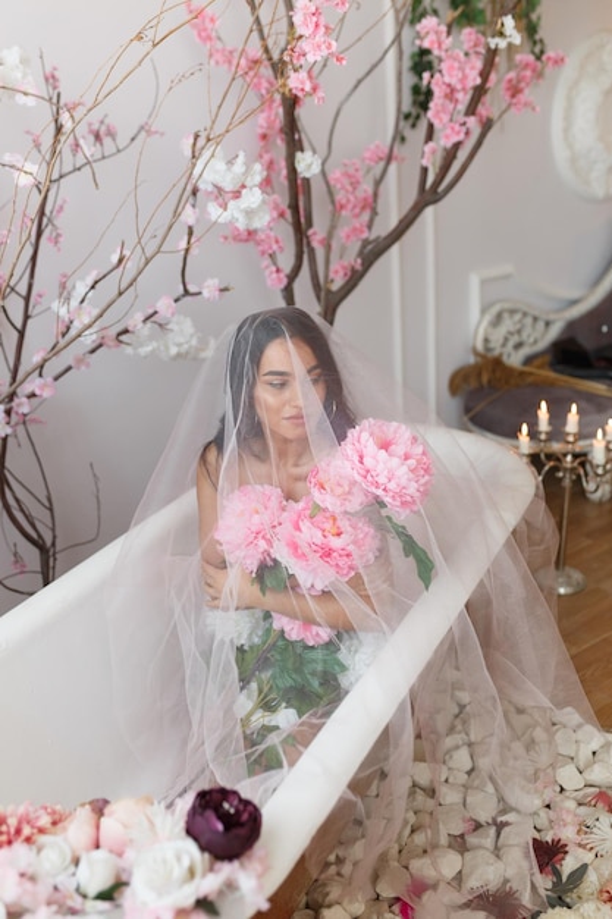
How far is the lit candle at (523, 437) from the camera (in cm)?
256.4
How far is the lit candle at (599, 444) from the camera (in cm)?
248.8
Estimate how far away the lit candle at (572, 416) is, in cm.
248.0
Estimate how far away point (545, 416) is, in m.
2.520
